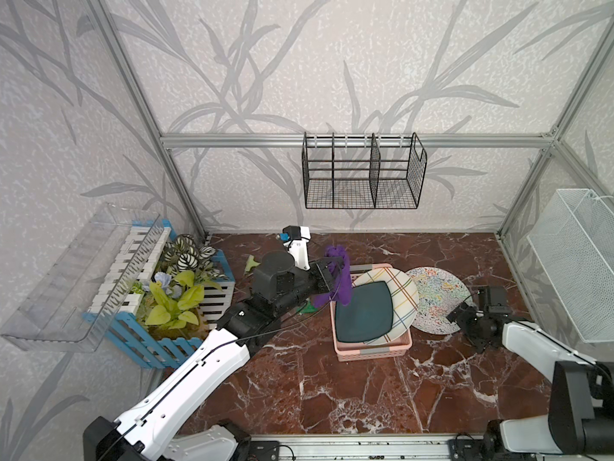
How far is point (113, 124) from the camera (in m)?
0.793
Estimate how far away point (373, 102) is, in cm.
90.3
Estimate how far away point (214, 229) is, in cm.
125.9
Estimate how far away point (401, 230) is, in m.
1.279
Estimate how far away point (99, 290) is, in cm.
72.8
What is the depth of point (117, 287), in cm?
63.3
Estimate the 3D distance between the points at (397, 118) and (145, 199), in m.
0.779
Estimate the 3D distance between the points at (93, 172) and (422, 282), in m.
0.957
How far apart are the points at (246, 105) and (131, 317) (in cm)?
63.1
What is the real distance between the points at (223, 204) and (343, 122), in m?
0.541
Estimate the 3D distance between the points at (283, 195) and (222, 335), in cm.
73.4
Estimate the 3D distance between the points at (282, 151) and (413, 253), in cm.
57.7
